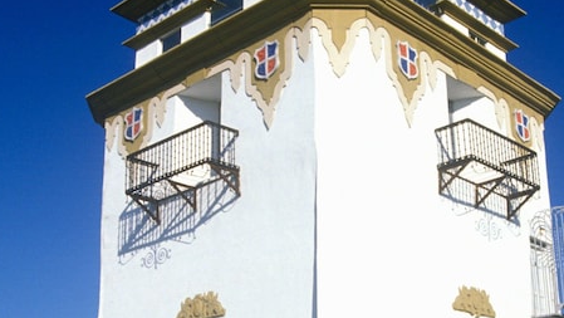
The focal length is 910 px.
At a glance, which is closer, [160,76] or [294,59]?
[294,59]

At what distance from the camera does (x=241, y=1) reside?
18.0 metres

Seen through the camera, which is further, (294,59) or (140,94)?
(140,94)

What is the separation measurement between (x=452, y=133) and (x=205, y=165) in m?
4.49

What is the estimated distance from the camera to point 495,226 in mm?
16805

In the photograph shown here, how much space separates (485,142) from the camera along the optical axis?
54.9 feet

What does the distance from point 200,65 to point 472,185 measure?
5.61 metres

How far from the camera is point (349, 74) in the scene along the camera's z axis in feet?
49.3

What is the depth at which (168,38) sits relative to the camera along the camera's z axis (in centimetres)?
1933

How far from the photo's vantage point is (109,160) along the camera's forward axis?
62.9ft

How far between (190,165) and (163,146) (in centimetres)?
183

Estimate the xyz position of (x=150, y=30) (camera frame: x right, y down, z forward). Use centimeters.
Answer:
(-273, -266, 1951)

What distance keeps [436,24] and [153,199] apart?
20.2ft

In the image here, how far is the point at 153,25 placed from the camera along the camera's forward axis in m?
19.5

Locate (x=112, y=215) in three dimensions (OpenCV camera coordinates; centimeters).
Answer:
(-341, 115, 1866)

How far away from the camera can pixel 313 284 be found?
13897 millimetres

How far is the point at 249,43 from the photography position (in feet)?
54.4

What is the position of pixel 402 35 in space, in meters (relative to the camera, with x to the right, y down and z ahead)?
(2.13, -2.17, 16.10)

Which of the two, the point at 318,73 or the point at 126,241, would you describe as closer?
the point at 318,73

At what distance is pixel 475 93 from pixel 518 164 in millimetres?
1618

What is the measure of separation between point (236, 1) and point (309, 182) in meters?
5.40
